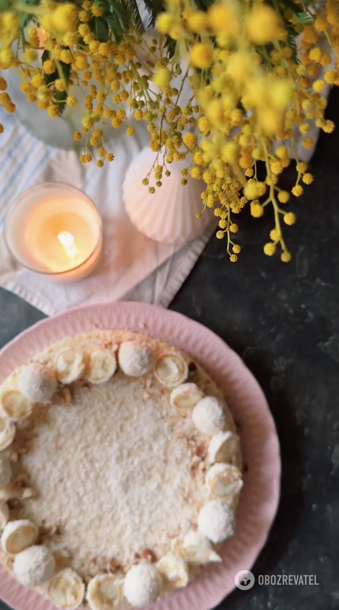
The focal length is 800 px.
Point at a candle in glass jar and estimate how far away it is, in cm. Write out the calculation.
Pixel: (54, 232)
Edge pixels: (18, 197), (92, 269)
Apparent size = √((92 − 18)² + (269 − 197)²) = 103 px
True size ≈ 7.5 cm
Depth = focal length × true size ÷ apparent size = 800 × 7.5 ÷ 103 = 58.3 cm
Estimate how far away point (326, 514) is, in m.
0.59
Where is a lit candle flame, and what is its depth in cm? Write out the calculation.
Pixel: (70, 247)
Edge pixels: (61, 231), (79, 264)
Apparent size = √((79 − 61)² + (264 − 231)²) = 38 px
True size ≈ 2.7 cm
Depth = focal length × true size ÷ apparent size = 800 × 2.7 ÷ 38 = 56.8 cm
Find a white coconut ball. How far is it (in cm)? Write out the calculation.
Pixel: (37, 383)
Edge pixels: (26, 366), (49, 402)
Apparent size = √((49 − 26)² + (402 − 366)²) = 43 px
True size ≈ 2.8 cm
Depth = focal length × true size ÷ apparent size = 800 × 2.8 ÷ 43 = 52.1 cm
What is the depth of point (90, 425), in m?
0.55
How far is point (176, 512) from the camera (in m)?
0.54
